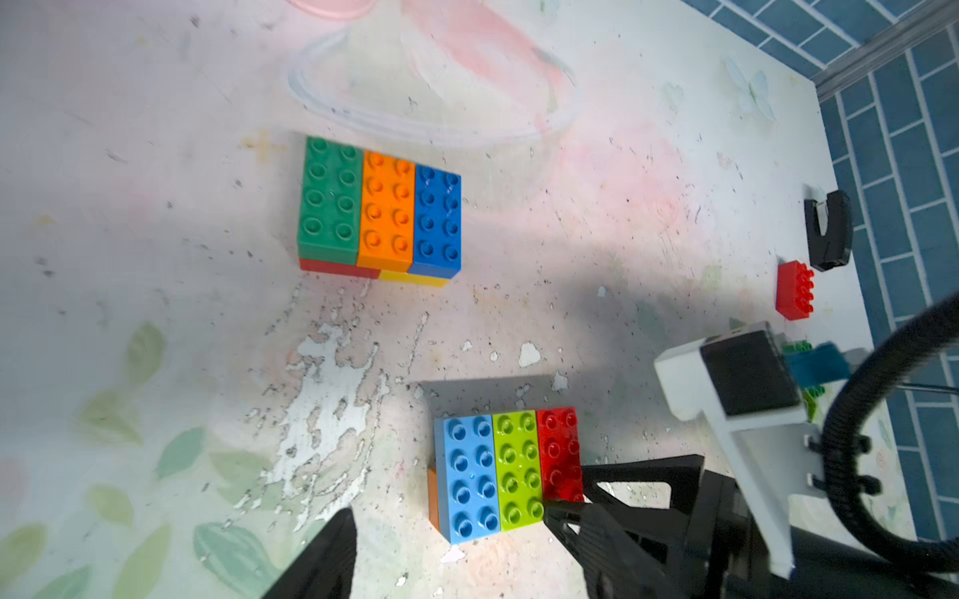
Q1. Is the dark green brick at (327, 240) right of the gripper or left of it?
A1. Left

Q2. How far sideways must you move the gripper to be aligned with the orange brick at (387, 173) in mm?
A2. 50 millimetres to the left

Q3. How far does the hand have to reach forward to get level with the orange brick at (387, 173) in mm?
A3. 162 millimetres

Q4. If the gripper moves 67 millimetres in the direction it points, is it still short of the dark green brick at (327, 240), or not? (yes/no)
A4. Yes

